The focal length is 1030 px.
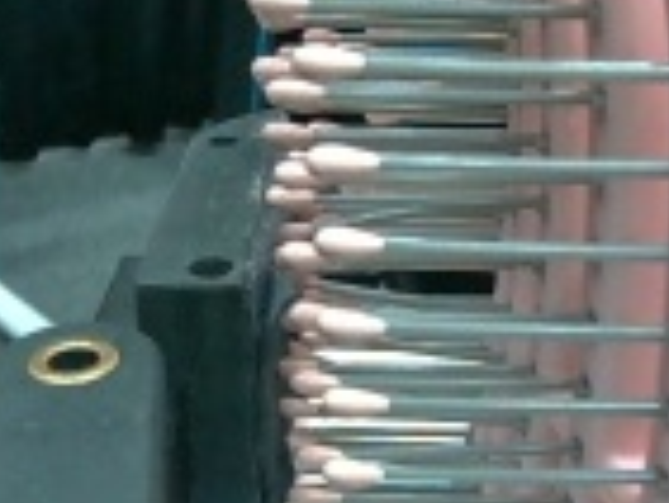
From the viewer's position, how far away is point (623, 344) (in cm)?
7.9

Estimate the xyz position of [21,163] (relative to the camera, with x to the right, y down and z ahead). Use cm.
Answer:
(-71.6, -20.1, 238.8)

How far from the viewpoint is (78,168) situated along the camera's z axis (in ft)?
7.949

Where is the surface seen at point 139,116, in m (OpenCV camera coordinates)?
(-0.461, -0.323, 2.477)

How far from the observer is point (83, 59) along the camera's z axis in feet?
7.594

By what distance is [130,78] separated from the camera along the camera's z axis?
241.2cm

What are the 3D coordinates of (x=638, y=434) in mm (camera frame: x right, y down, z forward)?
(24, 14, 79)

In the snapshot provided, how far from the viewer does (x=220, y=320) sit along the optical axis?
0.084 meters

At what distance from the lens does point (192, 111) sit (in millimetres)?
2565

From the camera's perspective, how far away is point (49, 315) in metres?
1.819

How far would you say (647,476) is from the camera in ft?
0.254

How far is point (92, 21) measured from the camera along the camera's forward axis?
7.503ft
